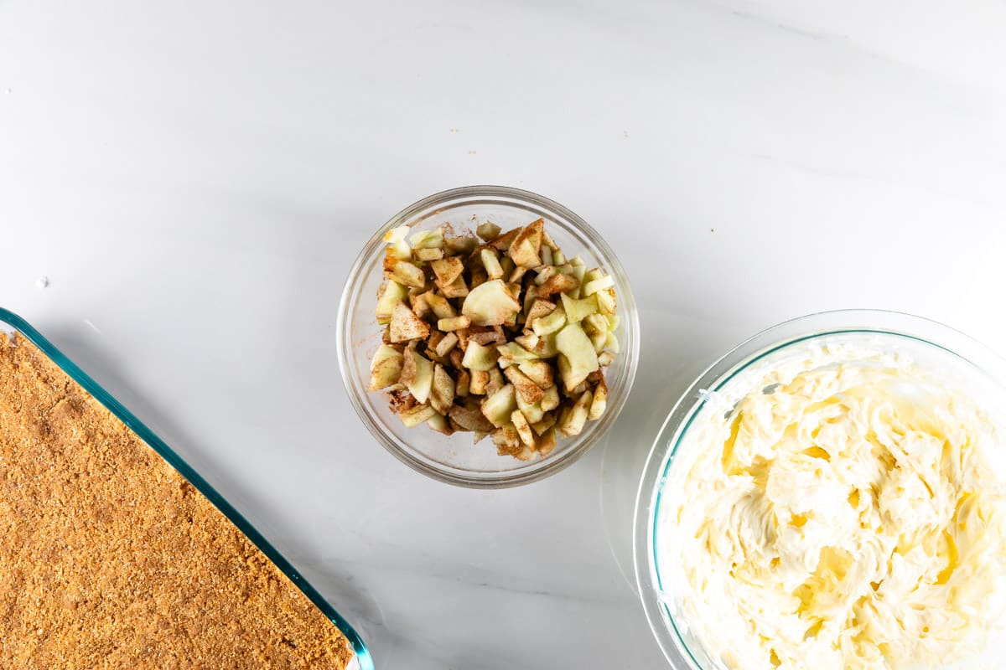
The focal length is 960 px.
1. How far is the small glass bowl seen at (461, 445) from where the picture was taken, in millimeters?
459
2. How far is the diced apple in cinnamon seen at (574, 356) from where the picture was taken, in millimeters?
414
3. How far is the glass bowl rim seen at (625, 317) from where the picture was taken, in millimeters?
444
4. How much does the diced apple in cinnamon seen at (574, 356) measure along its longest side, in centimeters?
2.6
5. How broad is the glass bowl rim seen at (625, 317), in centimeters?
14.0
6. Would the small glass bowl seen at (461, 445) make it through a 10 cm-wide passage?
no
